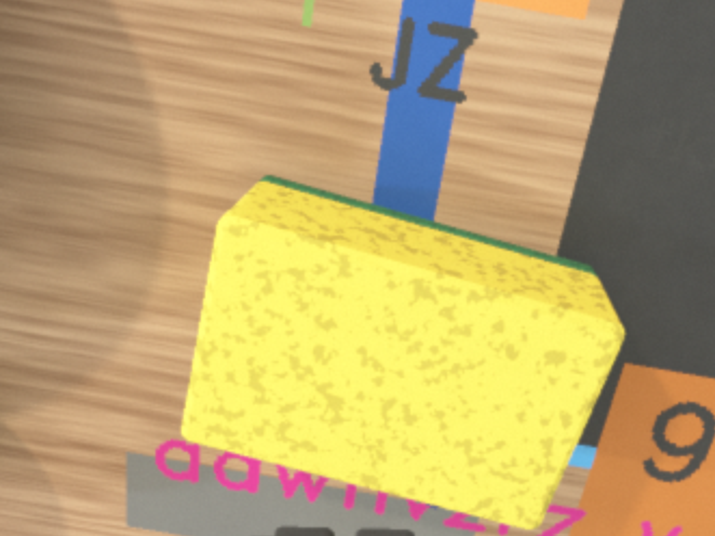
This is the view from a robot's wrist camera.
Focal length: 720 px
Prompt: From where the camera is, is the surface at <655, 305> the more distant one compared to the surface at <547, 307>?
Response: yes

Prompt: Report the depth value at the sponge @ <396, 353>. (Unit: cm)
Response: approx. 16.2 centimetres

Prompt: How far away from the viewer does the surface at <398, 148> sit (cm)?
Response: approx. 18.6 centimetres

